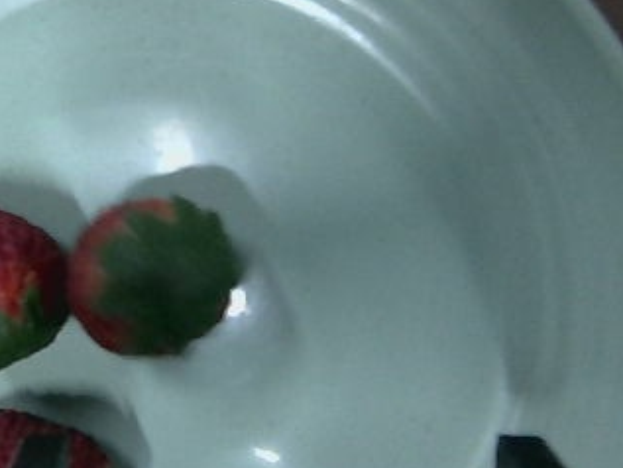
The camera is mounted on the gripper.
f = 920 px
deeper of pixel (584, 421) and pixel (525, 455):
pixel (584, 421)
sensor-to-pixel (342, 30) distance:
17.9 cm
pixel (525, 455) distance from pixel (120, 87):
10.4 cm
pixel (276, 293) z distance from camera:
19.8 cm
pixel (541, 75) depth value:
17.5 cm
